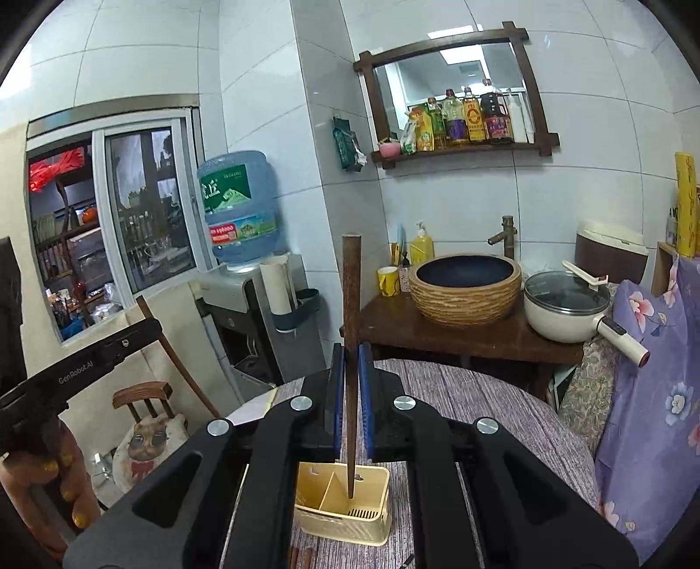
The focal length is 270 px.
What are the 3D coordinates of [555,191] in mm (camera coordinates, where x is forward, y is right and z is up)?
(755, 774, 346)

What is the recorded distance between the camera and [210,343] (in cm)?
101.0

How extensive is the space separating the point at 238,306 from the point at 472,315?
0.719m

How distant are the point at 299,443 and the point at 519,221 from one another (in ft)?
3.588

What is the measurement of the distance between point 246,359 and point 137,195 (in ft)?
2.759

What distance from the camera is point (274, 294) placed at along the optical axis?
2.664ft

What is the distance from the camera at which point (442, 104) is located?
82.0 cm

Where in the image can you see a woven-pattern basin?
[466,285]

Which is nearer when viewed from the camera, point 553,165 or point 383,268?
point 553,165

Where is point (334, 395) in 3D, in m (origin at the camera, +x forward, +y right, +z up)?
(0.086, -0.006, -0.038)

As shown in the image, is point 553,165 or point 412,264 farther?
point 412,264

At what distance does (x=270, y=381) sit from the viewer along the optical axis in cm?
94.5

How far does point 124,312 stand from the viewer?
2.309 feet

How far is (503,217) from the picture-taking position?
33.25 inches

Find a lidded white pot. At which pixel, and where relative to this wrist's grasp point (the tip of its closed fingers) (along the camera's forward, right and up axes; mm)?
(564, 306), offset (384, 530, -23)

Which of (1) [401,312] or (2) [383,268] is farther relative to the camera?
(2) [383,268]

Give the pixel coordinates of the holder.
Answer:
(341,521)

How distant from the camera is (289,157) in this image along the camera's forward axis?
859 mm

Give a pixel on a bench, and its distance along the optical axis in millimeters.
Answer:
[502,394], 481 millimeters

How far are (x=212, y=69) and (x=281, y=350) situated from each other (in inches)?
52.24

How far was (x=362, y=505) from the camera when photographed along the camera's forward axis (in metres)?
0.291
